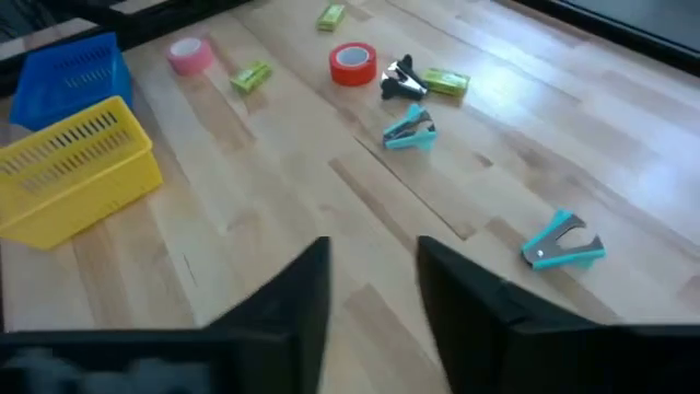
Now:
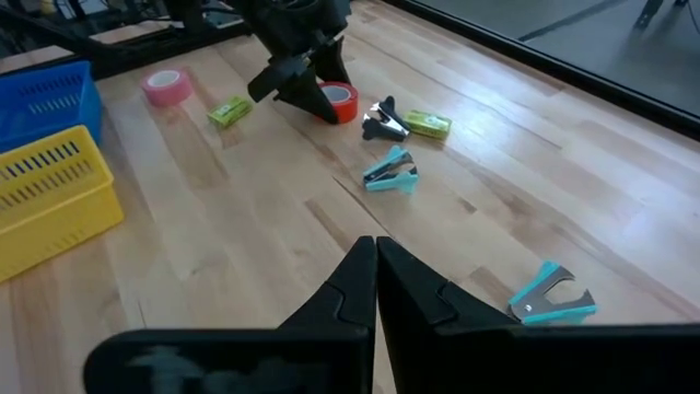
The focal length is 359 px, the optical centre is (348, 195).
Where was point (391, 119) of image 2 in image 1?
[409, 78]
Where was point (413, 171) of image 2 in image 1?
[432, 128]
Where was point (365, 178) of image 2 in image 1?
[385, 137]
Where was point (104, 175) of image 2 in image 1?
[142, 142]
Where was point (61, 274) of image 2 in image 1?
[114, 232]
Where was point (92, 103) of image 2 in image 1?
[123, 74]
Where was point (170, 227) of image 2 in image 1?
[205, 188]
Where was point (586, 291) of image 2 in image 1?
[596, 237]
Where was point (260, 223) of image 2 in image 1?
[288, 182]
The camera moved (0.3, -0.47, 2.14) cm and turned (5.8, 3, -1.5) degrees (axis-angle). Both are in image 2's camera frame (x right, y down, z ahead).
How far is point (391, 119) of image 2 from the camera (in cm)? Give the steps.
Match in image 1: (409, 78)
Lens distortion: small
Corrected for the turn = (409, 78) rotated by (-5.8, -3, 1.5) degrees = (391, 119)
Disparity in x = 391 − 391 = 0 px, too small to triangulate
Depth ≈ 41.8 cm
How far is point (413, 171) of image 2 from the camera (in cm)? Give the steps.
Match in image 1: (432, 128)
Lens distortion: small
Corrected for the turn = (432, 128) rotated by (-5.8, -3, 1.5) degrees = (413, 167)
Disparity in y = 167 − 171 = -4 px, too small to triangulate
Depth ≈ 35.7 cm
